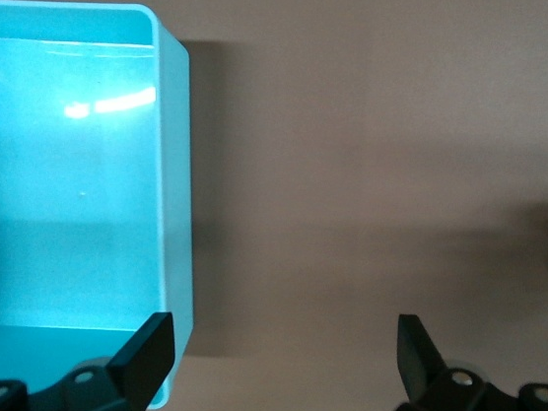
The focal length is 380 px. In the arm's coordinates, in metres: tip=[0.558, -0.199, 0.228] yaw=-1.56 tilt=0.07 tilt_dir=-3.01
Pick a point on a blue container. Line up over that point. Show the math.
Blue container: pixel (91, 138)
Spot straight below the gripper: (297, 217)
Offset right in the image ≈ -0.202 m
Offset up in the image ≈ 0.085 m
Image right, in the arm's axes = (cos(yaw), sin(yaw)) = (cos(-1.56), sin(-1.56)) = (0.011, -1.000)
Image up, in the arm's axes = (-sin(yaw), cos(yaw)) = (1.000, 0.011)
Move = offset right * image right + offset up * image up = -0.202 * (0.011, -1.000) + 0.085 * (1.000, 0.011) = (0.083, 0.203) m
Target = tip + move = (0.558, -0.199) + (0.083, 0.203) = (0.641, 0.004) m
Distance to move = sqrt(0.083^2 + 0.203^2) = 0.219 m
Lined up before moving (within 0.02 m)? 0.219 >= 0.02, so no
